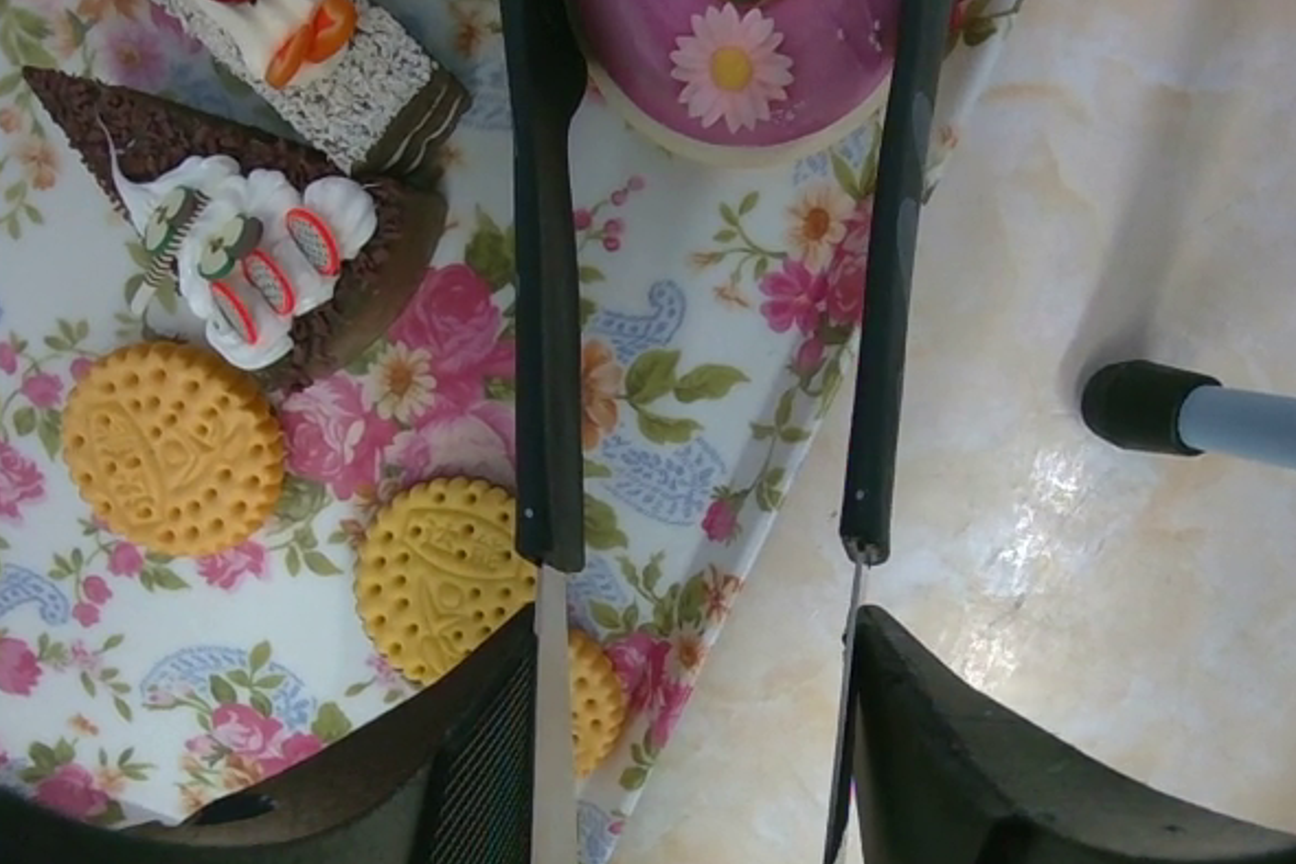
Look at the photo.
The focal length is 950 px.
- To get the pink cake to the round yellow biscuit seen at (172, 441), which way does it have to go in the frame: down or up?
- Down.
- Getting the round yellow biscuit to the pink cake means moving it which way on screen, right or left?
- Right.
- Compared with 100 mm, is the round yellow biscuit wider? (Y/N)
- N.
